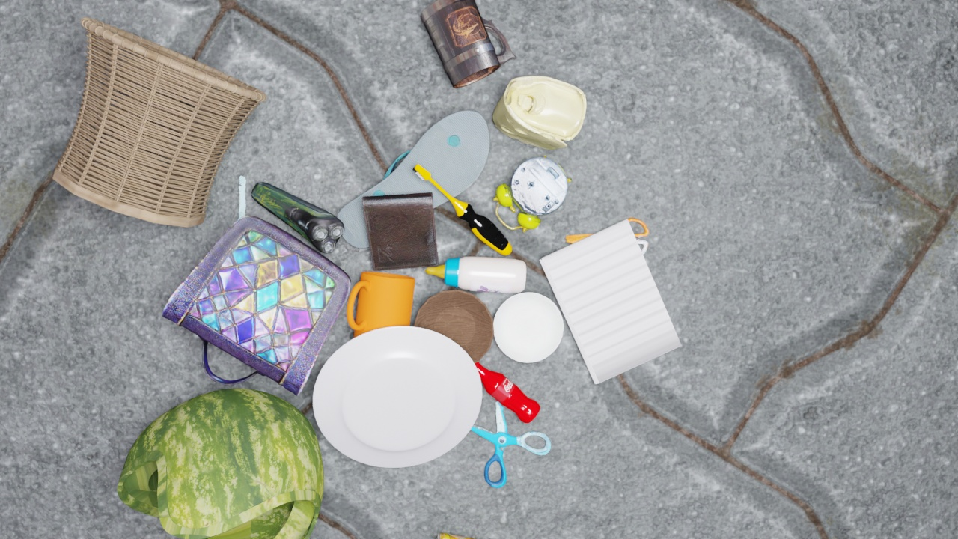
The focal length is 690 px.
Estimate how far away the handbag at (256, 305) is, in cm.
94.5
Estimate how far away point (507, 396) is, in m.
1.00
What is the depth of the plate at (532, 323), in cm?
102.2
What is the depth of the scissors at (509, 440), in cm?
104.0
